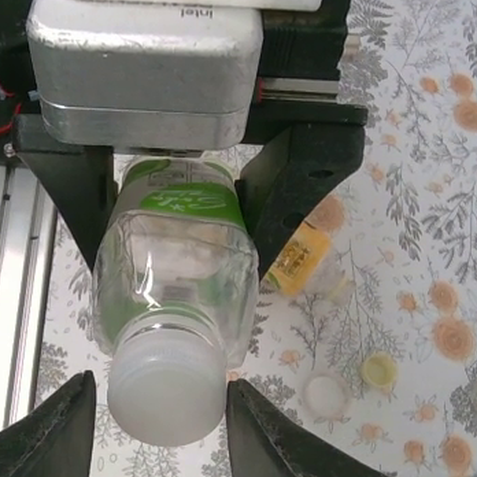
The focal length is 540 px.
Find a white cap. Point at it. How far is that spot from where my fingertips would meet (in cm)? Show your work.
Where the fingertips would meet: pixel (159, 389), depth ≈ 14.9 cm
White cap: pixel (167, 380), depth ≈ 13.9 cm
Forward = object depth − fingertip depth = 13.9 − 14.9 = -1.0 cm
Right of the fingertips ≈ 0.2 cm
Down from the fingertips ≈ -0.4 cm
Total distance = √(forward² + right² + down²) = √((-1.0)² + 0.2² + (-0.4)²) = 1.1 cm
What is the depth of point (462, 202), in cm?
55.2
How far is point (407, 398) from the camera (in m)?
0.485
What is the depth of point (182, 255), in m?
0.167
